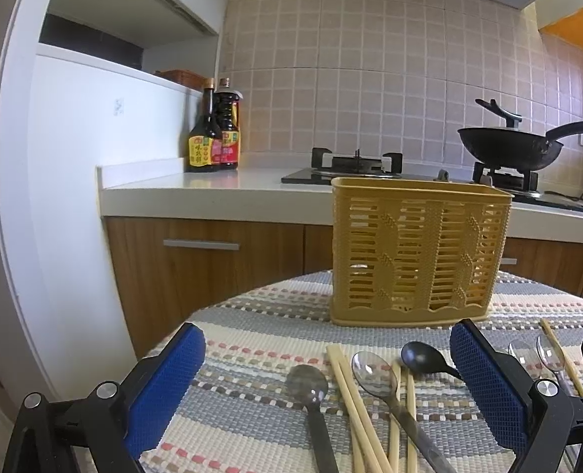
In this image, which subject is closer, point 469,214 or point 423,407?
point 423,407

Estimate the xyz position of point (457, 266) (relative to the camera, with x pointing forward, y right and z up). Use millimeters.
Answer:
(272, 164, -30)

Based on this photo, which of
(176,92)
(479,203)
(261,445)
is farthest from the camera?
(176,92)

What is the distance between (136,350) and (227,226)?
0.414 metres

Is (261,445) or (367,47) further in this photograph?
(367,47)

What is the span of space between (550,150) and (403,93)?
531 millimetres

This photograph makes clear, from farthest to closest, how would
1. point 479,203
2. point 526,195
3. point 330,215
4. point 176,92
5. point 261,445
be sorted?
point 176,92
point 526,195
point 330,215
point 479,203
point 261,445

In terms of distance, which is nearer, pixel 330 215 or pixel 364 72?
pixel 330 215

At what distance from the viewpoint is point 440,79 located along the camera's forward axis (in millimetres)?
865

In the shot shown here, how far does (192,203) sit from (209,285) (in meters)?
0.151

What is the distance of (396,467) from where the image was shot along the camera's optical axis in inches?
5.65

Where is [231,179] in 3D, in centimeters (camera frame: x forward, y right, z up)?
(61.3, -12.3, 11.7)

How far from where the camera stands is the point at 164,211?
0.489 m

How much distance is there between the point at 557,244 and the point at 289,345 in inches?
20.33

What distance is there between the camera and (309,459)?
15.9 cm

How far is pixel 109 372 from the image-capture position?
0.528 m

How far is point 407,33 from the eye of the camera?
838 millimetres

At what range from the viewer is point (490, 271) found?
27.2 cm

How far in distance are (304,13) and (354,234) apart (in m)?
0.986

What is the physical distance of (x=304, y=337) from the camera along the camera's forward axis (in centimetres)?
29.4

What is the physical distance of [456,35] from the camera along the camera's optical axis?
804 mm

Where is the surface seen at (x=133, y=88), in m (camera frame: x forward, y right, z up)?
(0.558, -0.358, 0.322)

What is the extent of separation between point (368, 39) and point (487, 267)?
93.0 cm
